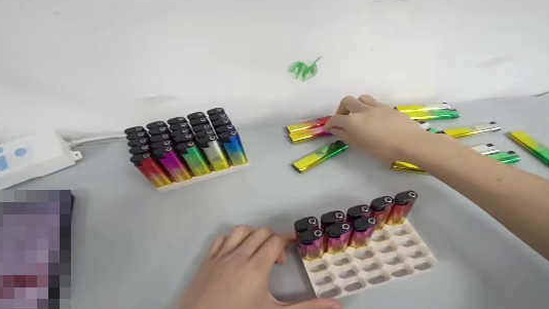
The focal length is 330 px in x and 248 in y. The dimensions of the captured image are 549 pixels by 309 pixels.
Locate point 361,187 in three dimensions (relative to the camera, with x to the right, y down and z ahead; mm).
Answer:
(103, 50, 376)

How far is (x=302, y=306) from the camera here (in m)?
0.274

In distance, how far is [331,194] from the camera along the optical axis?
1.225 feet

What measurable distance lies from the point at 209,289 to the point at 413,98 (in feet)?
1.359

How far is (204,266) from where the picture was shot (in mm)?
298

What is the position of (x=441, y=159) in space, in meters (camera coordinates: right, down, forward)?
(0.152, 0.006, 0.283)

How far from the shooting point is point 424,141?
297mm

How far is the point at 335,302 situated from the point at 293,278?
5.1 cm

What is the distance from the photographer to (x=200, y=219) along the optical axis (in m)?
0.379

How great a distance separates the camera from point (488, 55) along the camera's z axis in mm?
403

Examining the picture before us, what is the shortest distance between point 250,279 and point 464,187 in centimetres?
20.6

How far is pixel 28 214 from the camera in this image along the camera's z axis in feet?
1.292

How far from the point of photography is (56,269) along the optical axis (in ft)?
1.128

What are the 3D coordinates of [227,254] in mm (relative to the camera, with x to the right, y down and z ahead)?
(-39, 115, 296)

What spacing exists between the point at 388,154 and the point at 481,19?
252 millimetres

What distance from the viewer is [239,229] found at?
317 millimetres

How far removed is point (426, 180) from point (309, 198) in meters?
0.141

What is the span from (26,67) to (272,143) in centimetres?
35.7
